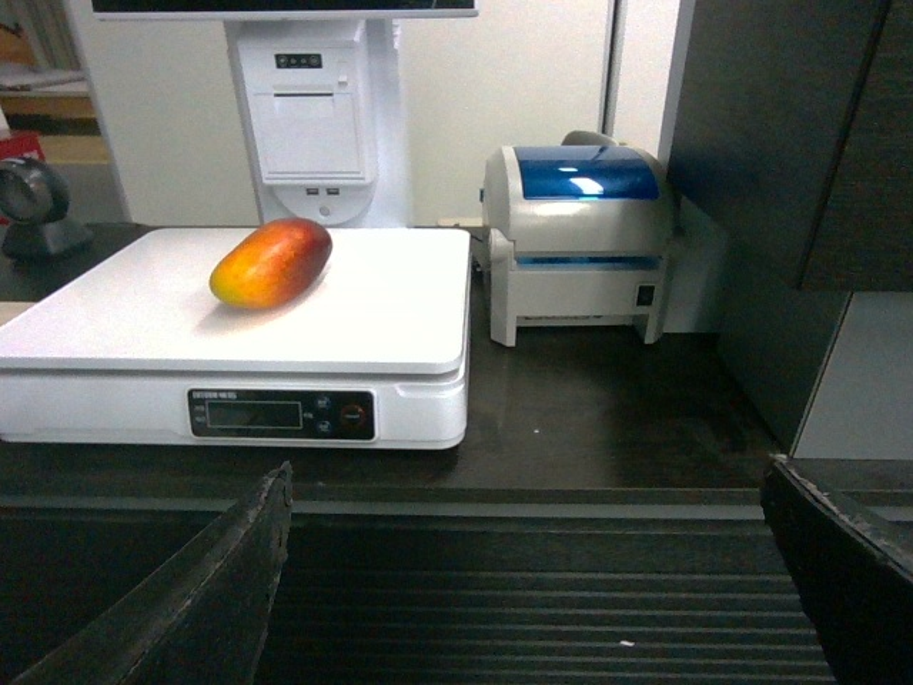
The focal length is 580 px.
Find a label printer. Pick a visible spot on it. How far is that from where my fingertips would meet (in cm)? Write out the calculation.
Where the fingertips would meet: pixel (517, 485), depth ≈ 10.1 cm
Label printer: pixel (578, 243), depth ≈ 52.3 cm
Forward = object depth − fingertip depth = 52.3 − 10.1 = 42.2 cm
Right of the fingertips ≈ 9.3 cm
Down from the fingertips ≈ -12.4 cm
Total distance = √(forward² + right² + down²) = √(42.2² + 9.3² + (-12.4)²) = 45.0 cm
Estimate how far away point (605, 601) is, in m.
0.457
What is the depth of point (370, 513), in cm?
41.6
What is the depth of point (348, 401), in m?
0.392
